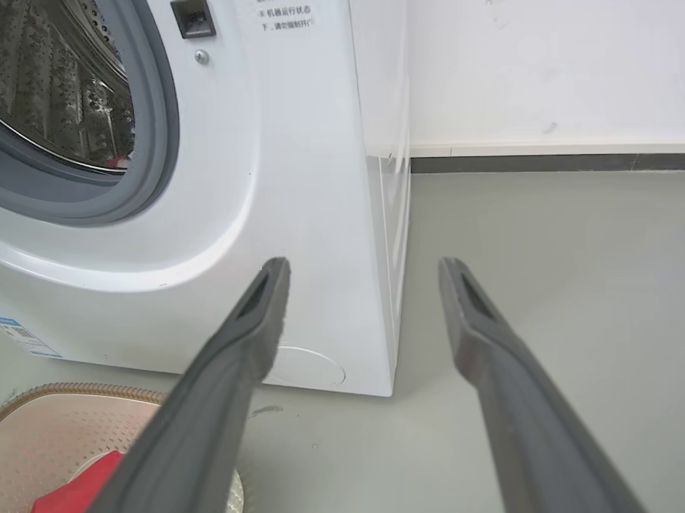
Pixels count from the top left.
Query: Could you estimate how far the spot at pixel x=380, y=383 is from the camera in meters? Tell me briefly.
Result: 0.486 m from the camera.
Query: Can you tell how far the spot at pixel x=353, y=258 is from the camera in meters? Tell me briefly.
Result: 0.326 m, roughly.
Query: What's the straight distance from the spot at pixel x=380, y=383 over to the spot at pixel x=483, y=54 in meters? Tell me briefly.
Result: Estimated: 0.654 m.
Query: Need depth of the spot at pixel x=81, y=456 from the camera. Use meters. Tell me briefly.
Result: 0.512 m from the camera.
